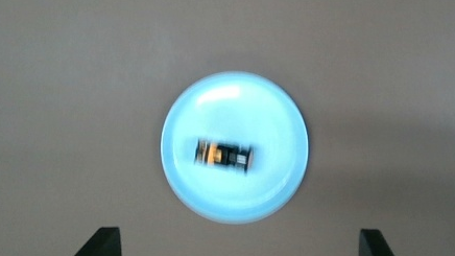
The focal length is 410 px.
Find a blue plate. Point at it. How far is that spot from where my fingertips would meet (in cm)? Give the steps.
Where the fingertips would meet: pixel (239, 251), depth ~ 16.4 cm
Blue plate: pixel (235, 109), depth ~ 52.3 cm
Ahead = object depth - fingertip depth = 52.3 - 16.4 = 35.9 cm
Right of the fingertips ~ -2.8 cm
Down from the fingertips ~ -4.9 cm
Straight-line distance = sqrt(ahead**2 + right**2 + down**2) = sqrt(35.9**2 + (-2.8)**2 + (-4.9)**2) = 36.3 cm
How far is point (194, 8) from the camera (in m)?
0.53
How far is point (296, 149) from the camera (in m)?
0.52
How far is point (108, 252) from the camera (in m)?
0.14
